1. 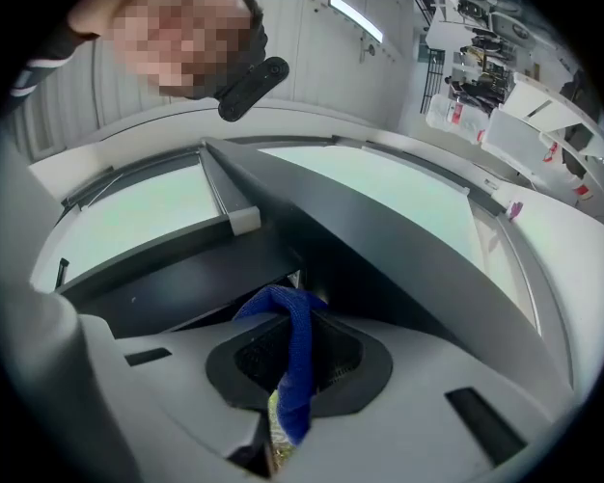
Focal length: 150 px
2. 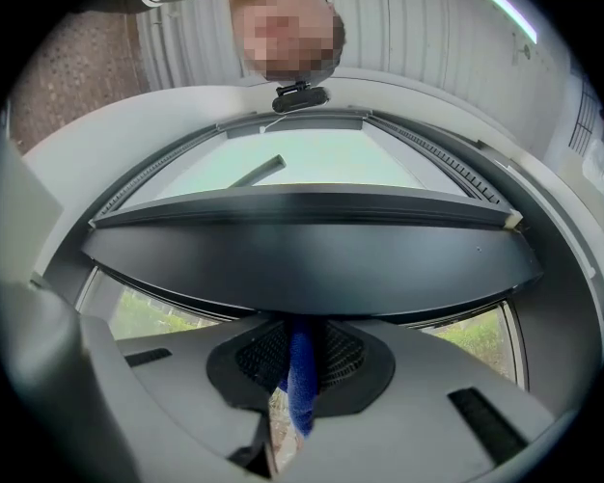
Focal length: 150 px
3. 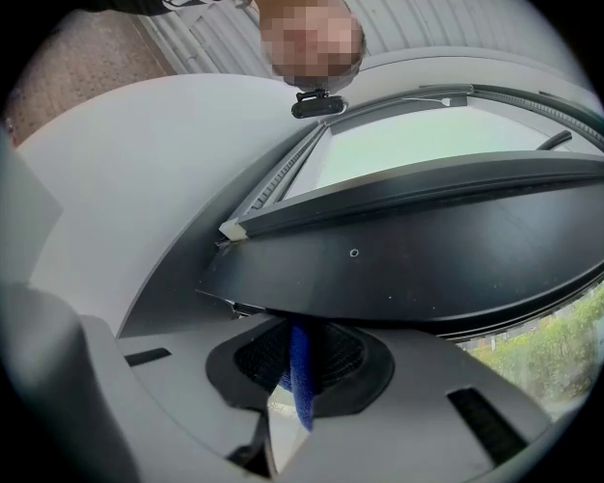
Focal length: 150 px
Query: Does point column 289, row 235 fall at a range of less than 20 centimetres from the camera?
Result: Yes.
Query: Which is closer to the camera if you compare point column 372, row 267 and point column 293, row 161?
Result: Point column 372, row 267.
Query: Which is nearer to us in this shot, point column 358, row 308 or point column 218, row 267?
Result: Point column 358, row 308.
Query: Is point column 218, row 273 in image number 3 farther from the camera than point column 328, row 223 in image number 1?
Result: Yes.
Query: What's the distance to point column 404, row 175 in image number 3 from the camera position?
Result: 8.0 centimetres.
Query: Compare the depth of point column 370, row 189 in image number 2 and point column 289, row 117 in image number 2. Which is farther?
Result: Point column 289, row 117 in image number 2.
